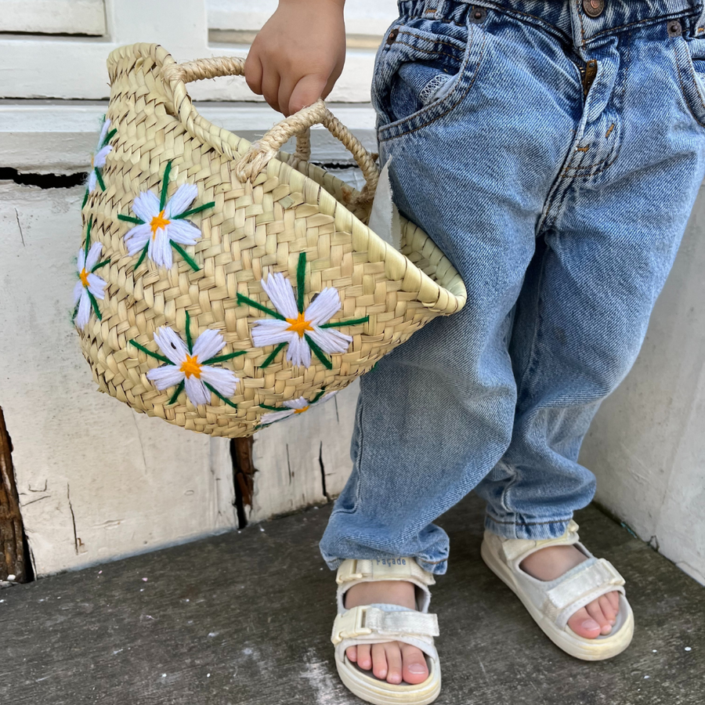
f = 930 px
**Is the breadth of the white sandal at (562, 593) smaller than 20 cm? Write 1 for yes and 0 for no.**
1

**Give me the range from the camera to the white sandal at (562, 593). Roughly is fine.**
79 cm.

